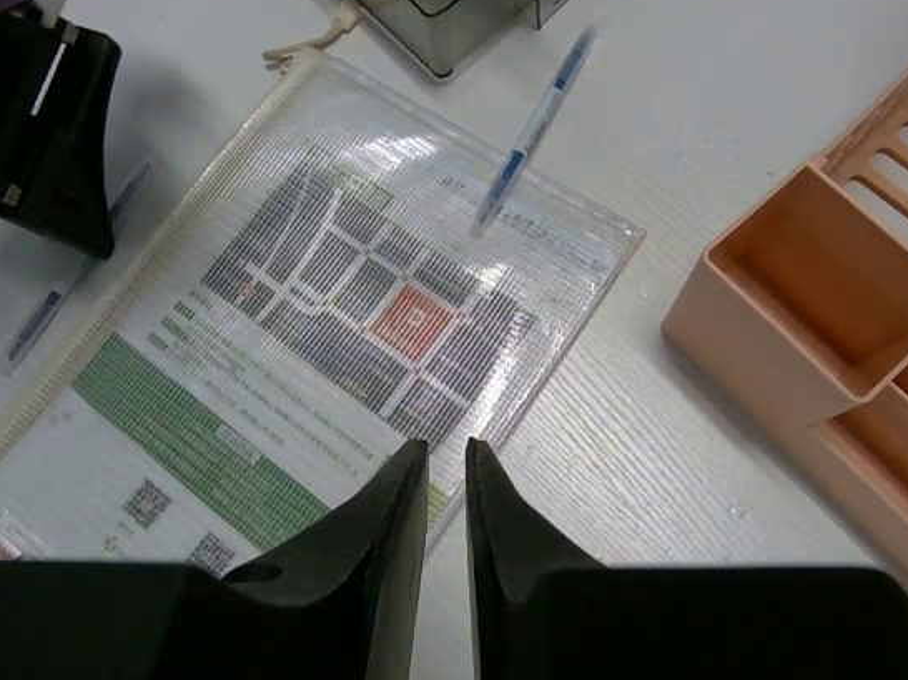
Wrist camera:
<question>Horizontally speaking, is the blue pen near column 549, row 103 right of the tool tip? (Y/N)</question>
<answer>Y</answer>
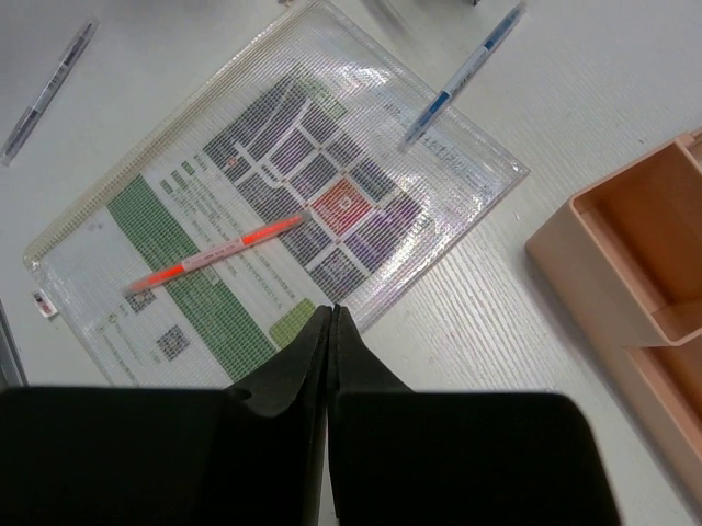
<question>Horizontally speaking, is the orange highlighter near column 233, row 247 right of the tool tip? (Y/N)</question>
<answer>N</answer>
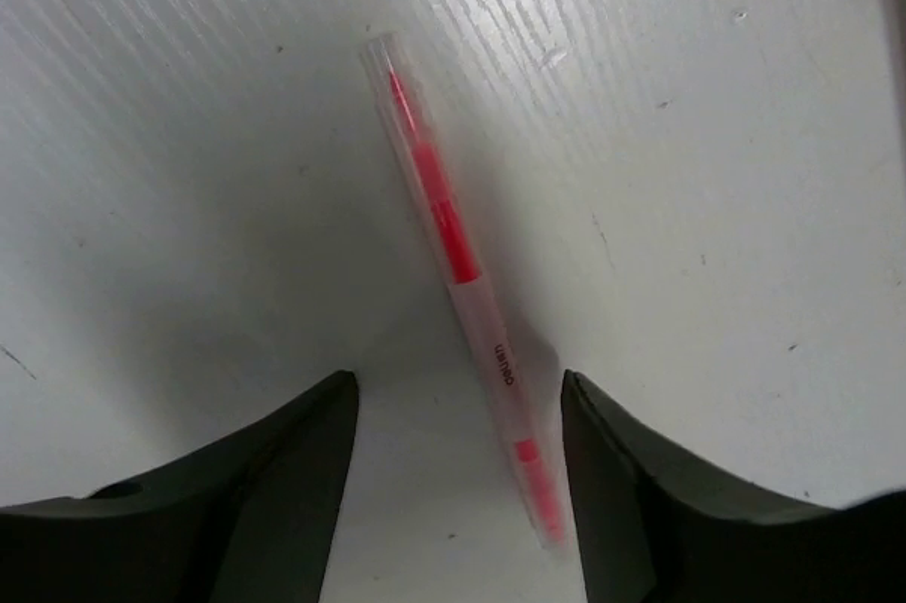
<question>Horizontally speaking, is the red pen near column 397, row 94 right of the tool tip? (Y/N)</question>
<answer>N</answer>
